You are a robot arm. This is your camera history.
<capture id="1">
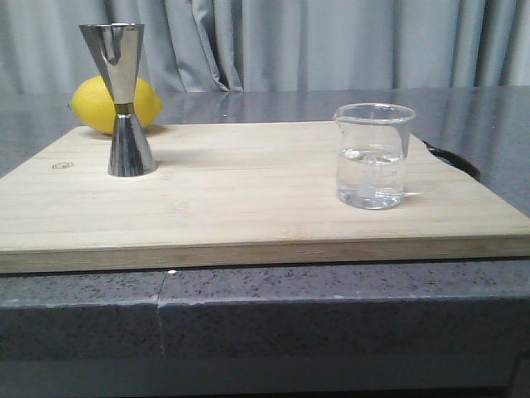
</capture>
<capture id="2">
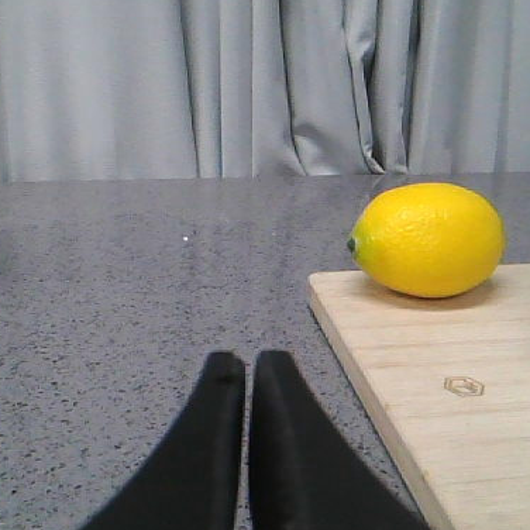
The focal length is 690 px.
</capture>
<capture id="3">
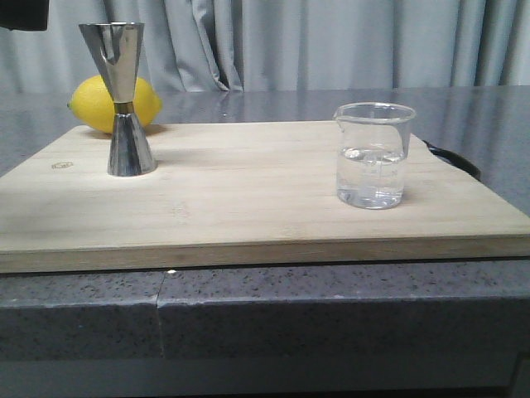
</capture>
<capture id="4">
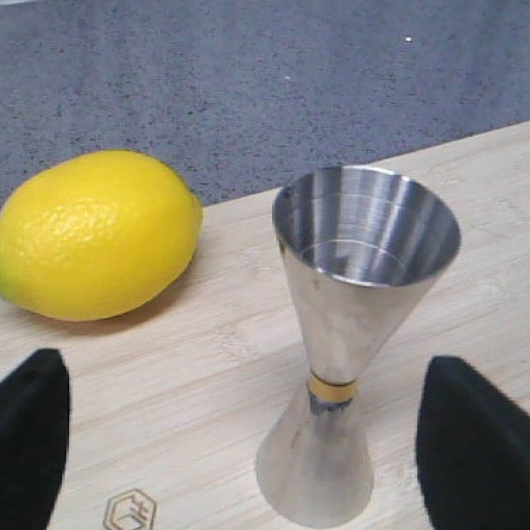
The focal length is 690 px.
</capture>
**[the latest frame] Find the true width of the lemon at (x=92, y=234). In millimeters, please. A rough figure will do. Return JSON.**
{"value_mm": 76}

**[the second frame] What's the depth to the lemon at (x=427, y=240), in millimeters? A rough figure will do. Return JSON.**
{"value_mm": 365}

